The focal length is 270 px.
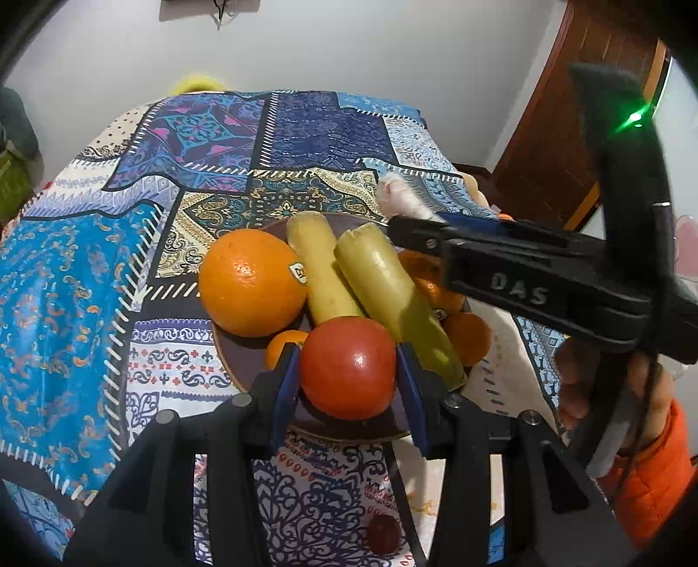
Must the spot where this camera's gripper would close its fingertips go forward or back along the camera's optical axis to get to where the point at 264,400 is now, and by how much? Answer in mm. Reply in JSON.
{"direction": "back", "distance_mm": 54}

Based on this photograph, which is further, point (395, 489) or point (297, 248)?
point (297, 248)

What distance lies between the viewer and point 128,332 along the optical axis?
13.8cm

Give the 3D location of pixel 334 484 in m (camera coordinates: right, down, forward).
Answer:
(-0.009, 0.118, 0.123)

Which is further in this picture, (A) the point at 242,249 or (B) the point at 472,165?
(B) the point at 472,165

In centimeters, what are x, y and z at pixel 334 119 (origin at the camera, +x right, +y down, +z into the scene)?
(-2.6, -27.2, 39.3)

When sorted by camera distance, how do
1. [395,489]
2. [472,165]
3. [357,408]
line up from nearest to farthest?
[357,408]
[395,489]
[472,165]

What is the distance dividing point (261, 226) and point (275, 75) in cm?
108.9

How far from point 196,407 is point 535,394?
27.5cm

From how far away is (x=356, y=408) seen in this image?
10.1 centimetres

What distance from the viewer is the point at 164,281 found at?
172 mm

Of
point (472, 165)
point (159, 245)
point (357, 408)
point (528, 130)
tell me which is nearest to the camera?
point (357, 408)

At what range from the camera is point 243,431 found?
0.209 feet

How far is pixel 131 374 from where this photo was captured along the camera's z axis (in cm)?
12.4

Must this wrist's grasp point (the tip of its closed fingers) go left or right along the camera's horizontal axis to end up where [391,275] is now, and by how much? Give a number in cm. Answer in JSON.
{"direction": "right", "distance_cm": 2.4}

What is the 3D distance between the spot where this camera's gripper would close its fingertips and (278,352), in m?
0.04

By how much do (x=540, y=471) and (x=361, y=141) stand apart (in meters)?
0.44

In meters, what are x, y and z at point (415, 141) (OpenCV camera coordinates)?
(0.117, -0.248, 0.422)

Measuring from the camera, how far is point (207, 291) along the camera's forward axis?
0.13m

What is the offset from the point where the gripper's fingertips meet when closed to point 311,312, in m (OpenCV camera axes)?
(-0.025, -0.015, 0.040)

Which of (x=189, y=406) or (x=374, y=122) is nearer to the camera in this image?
(x=189, y=406)

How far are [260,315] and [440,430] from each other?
4.14 inches

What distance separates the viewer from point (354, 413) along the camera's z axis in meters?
0.10

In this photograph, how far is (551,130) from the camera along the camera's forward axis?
1.26 m

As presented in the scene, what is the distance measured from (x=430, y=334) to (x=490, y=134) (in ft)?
7.11

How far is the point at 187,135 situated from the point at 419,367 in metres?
0.39

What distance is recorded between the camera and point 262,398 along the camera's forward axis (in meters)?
0.08
